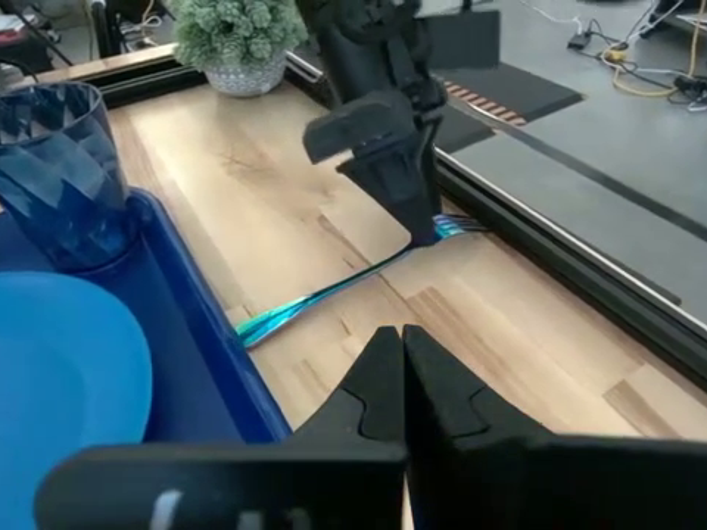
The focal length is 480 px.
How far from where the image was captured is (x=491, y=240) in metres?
0.351

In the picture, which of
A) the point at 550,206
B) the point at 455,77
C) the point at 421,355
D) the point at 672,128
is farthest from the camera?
the point at 455,77

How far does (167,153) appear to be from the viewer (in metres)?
0.471

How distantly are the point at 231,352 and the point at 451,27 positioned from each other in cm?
23.4

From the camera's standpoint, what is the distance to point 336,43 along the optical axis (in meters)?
0.297

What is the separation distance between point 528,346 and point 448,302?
0.055 meters

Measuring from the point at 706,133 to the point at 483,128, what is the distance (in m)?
0.925

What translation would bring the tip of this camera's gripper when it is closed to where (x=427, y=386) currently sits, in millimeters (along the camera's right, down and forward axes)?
(4, -1, -33)

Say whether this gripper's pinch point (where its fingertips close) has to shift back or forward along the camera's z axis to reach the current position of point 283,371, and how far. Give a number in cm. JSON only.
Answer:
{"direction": "forward", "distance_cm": 16.6}

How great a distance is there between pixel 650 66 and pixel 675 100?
376mm

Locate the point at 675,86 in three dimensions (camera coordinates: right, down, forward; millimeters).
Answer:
(1587, -882, 2402)

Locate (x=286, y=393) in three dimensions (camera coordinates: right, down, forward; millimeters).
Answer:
(-37, 71, 264)

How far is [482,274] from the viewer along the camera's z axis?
1.070 feet

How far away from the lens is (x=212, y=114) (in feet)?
1.737

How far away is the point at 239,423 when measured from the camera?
0.249 metres

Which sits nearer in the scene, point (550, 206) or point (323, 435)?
point (323, 435)

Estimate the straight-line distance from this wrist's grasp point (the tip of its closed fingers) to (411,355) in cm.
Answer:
2.1

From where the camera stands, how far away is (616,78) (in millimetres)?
2534

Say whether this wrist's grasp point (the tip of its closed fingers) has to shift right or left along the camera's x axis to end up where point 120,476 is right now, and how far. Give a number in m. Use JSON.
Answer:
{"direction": "left", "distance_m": 0.026}

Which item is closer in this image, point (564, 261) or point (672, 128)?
point (564, 261)

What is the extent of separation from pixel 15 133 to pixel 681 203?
6.521 feet

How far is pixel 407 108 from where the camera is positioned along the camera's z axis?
26.0 centimetres

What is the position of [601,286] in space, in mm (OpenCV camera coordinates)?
(151, 13, 296)

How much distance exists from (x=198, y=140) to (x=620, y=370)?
420 millimetres

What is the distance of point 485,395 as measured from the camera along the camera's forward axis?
0.073 meters

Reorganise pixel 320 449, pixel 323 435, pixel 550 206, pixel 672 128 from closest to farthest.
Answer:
pixel 320 449
pixel 323 435
pixel 550 206
pixel 672 128
